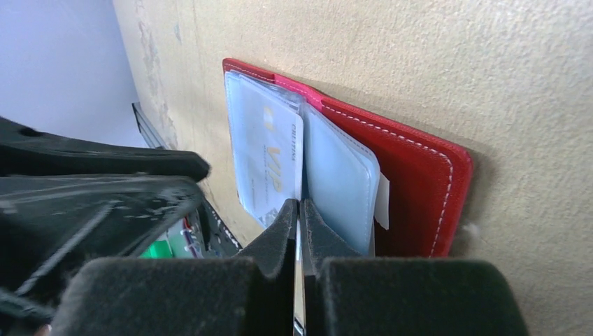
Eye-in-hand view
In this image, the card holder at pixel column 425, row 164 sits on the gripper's right.
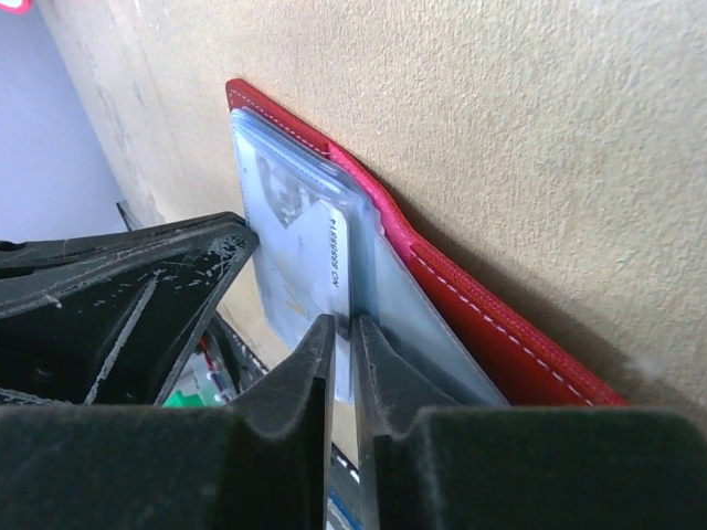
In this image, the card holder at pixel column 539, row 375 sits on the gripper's right.
